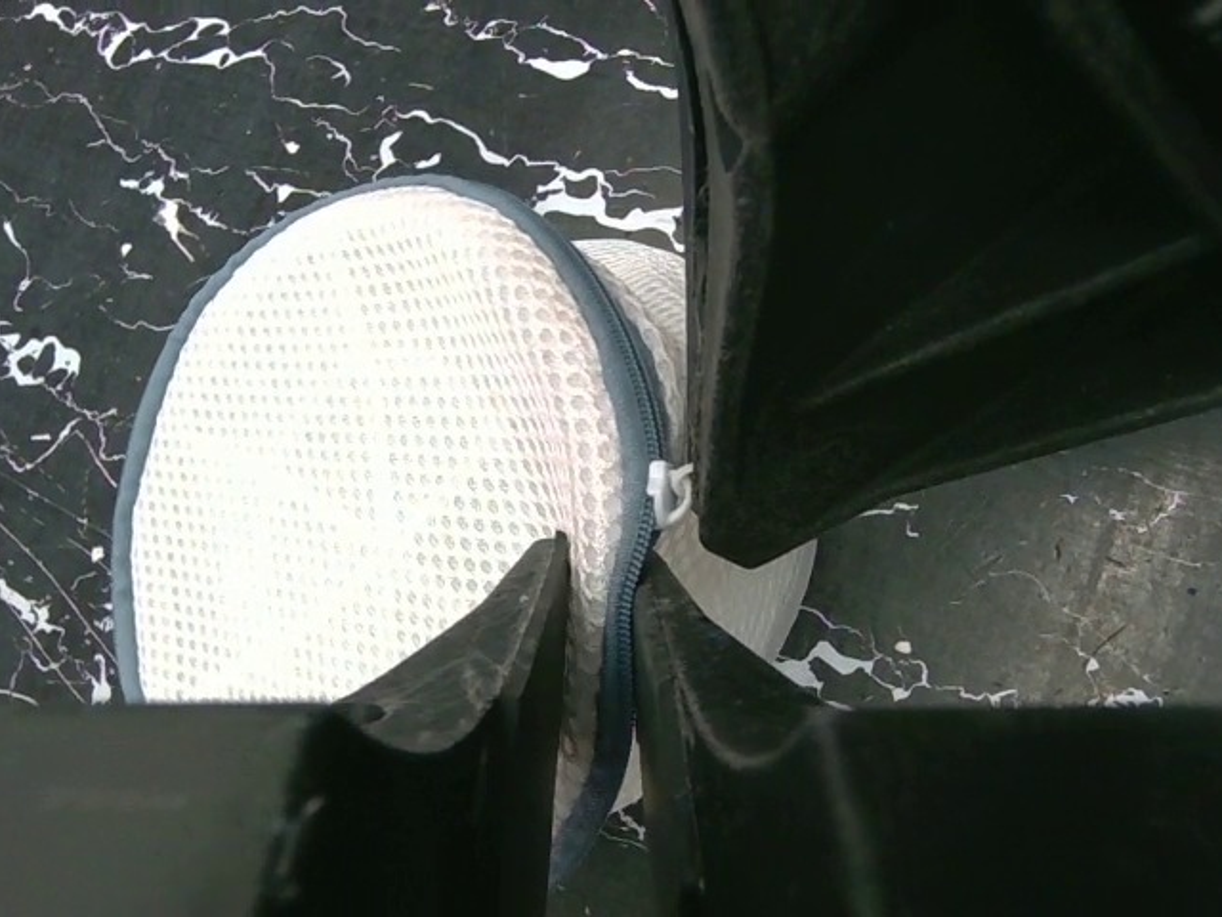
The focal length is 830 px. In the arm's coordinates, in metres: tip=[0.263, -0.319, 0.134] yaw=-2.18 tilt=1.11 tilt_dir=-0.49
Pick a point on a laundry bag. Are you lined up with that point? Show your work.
Laundry bag: at (411, 409)
Going straight down, the gripper lands at: (596, 570)
Error right in the image ≈ -0.039 m
Error up in the image ≈ 0.033 m
Image right, in the arm's axes = (cos(yaw), sin(yaw)) = (cos(-2.18), sin(-2.18)) = (-0.572, -0.820)
Image up, in the arm's axes = (-sin(yaw), cos(yaw)) = (0.820, -0.572)
Move = error right · image right + error up · image up = -0.039 · (-0.572, -0.820) + 0.033 · (0.820, -0.572) = (0.049, 0.013) m
New position = tip + move = (0.263, -0.319) + (0.049, 0.013) = (0.312, -0.306) m
Length of the move = √(0.049² + 0.013²) = 0.051 m
Lined up (within 0.02 m)? 0.051 ≥ 0.02, so no
